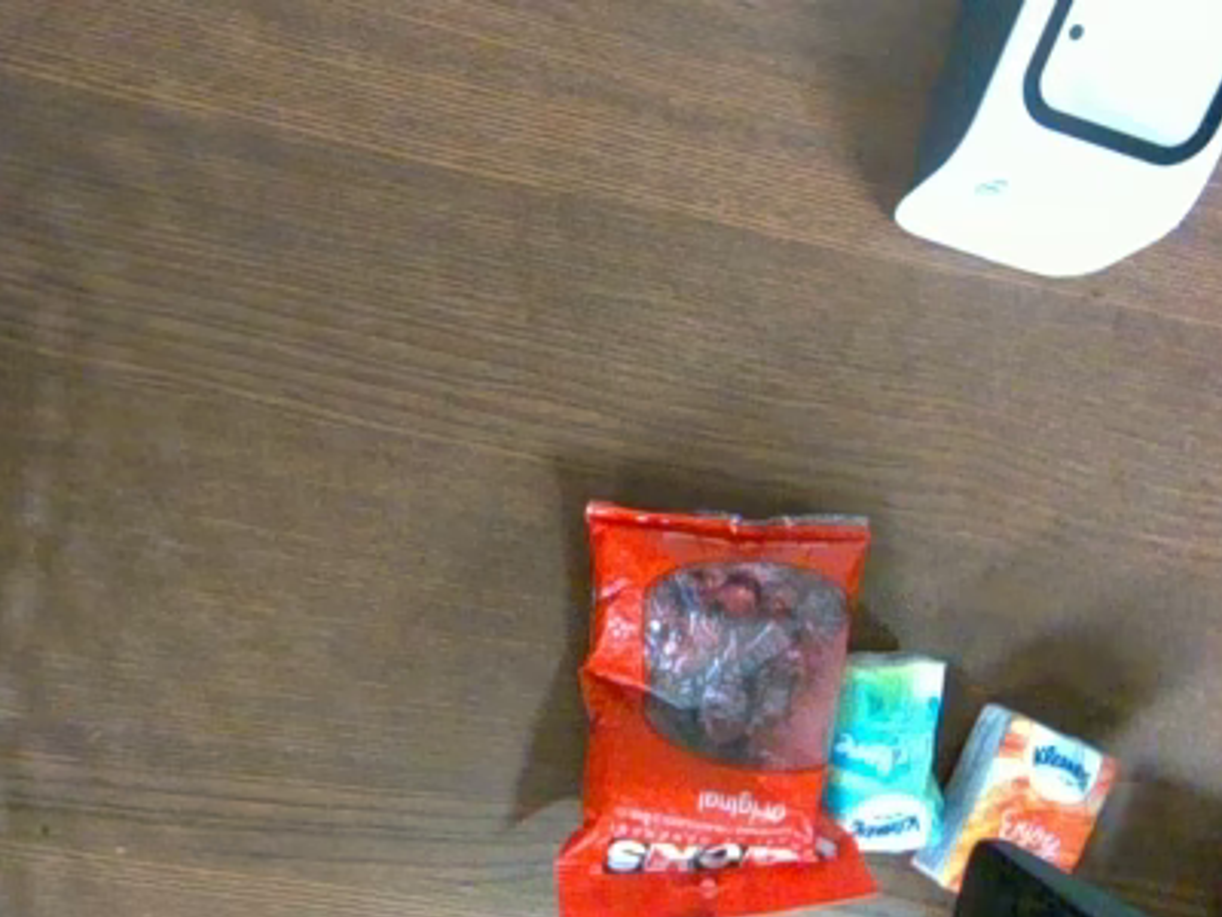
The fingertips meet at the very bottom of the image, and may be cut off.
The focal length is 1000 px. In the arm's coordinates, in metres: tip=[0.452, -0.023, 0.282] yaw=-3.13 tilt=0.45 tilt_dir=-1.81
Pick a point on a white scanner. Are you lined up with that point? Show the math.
White scanner: at (1086, 123)
Going straight down, the gripper lands at: (385, 625)
Error right in the image ~ 0.235 m
Error up in the image ~ 0.179 m
Image right, in the arm's axes = (cos(yaw), sin(yaw)) = (cos(-3.13), sin(-3.13)) = (-1.000, -0.012)
Image up, in the arm's axes = (-sin(yaw), cos(yaw)) = (0.012, -1.000)
Move = error right * image right + error up * image up = 0.235 * (-1.000, -0.012) + 0.179 * (0.012, -1.000) = (-0.233, -0.182) m
Goal = tip + move = (0.452, -0.023) + (-0.233, -0.182) = (0.219, -0.205) m
Length of the move = sqrt((-0.233)**2 + (-0.182)**2) = 0.296 m
Lined up (within 0.02 m)? 0.296 >= 0.02, so no
